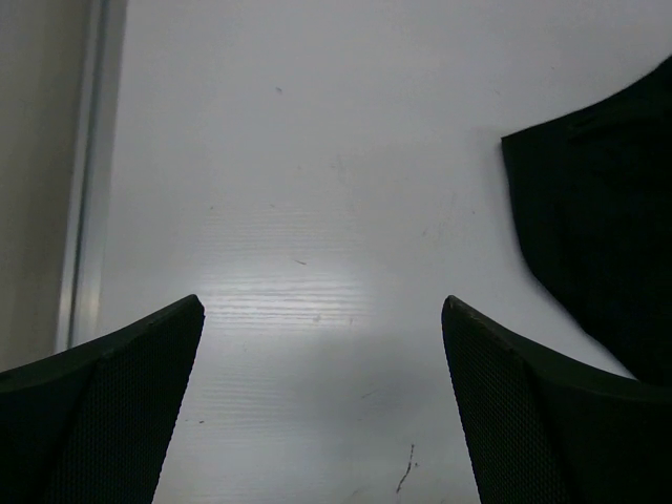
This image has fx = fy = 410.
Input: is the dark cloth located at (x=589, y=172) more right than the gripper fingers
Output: Yep
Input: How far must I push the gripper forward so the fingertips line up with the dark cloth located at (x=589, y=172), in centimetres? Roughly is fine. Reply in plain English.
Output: Projected onto the approach axis, the distance from the fingertips to the dark cloth located at (x=589, y=172) comes to 22 centimeters.
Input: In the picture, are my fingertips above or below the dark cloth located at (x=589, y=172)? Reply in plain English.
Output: The fingertips appear below the dark cloth located at (x=589, y=172) in the picture.
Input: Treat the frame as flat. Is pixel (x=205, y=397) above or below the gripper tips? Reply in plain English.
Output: Pixel (x=205, y=397) appears below the gripper tips in the frame.
